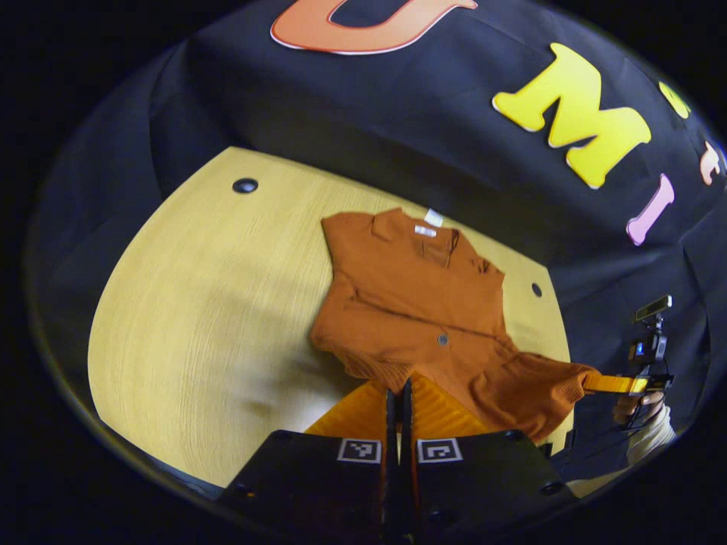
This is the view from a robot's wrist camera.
How much distance separates the camera from the small dark button at (442, 339)?

About 376 millimetres from the camera.

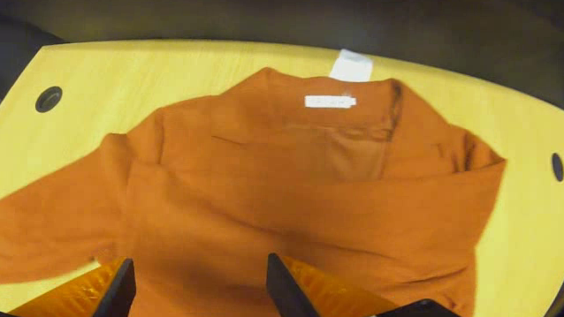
How much distance separates the camera from the spot at (131, 236)?

About 238 millimetres from the camera.

